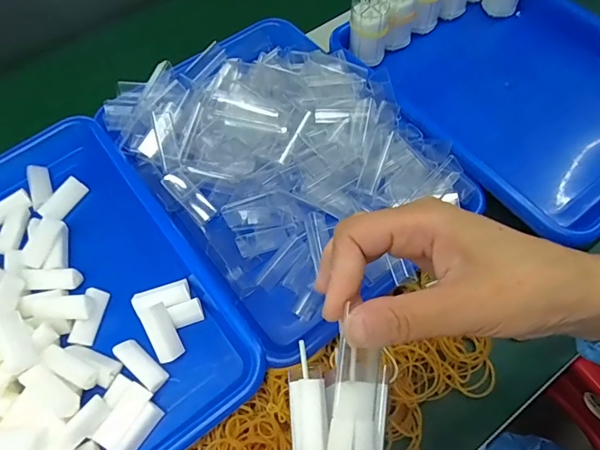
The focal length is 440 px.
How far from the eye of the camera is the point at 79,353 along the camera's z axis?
34.3cm

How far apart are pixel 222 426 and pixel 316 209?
0.188 meters

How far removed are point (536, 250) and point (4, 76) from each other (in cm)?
79.4

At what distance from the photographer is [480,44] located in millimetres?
495

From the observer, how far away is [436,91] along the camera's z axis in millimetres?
502

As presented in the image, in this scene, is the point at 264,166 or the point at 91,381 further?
the point at 264,166

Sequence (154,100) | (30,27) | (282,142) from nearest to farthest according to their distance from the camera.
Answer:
1. (282,142)
2. (154,100)
3. (30,27)

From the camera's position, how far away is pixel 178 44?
809 millimetres

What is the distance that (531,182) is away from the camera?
44.1 centimetres

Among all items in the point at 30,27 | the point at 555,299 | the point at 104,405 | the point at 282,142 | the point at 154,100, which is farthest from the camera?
the point at 30,27

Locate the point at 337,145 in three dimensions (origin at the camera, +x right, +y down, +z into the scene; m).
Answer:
(0.034, -0.072, 0.394)

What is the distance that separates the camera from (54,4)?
2.353 ft

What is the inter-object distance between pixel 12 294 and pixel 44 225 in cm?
6.5

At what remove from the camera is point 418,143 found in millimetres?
414

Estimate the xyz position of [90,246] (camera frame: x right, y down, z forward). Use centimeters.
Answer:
(-20.3, 2.1, 42.3)

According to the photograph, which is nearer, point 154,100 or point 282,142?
point 282,142

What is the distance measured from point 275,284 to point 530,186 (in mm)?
278

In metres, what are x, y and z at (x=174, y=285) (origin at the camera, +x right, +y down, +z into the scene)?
(-0.107, 0.052, 0.371)

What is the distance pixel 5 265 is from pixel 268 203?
233 millimetres

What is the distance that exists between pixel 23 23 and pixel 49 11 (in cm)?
4.5

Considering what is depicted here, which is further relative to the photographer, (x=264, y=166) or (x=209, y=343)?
(x=264, y=166)

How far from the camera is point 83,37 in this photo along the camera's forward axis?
75.4 cm

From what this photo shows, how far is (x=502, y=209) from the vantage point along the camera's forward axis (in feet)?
1.271
